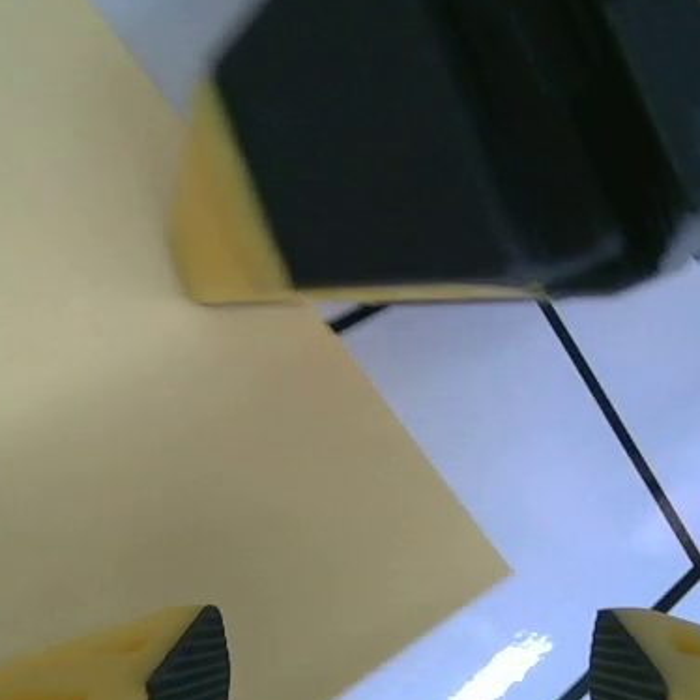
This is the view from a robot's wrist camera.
Measured at the fingertips, my distance to the paper @ column 29, row 349 is 95 millimeters.
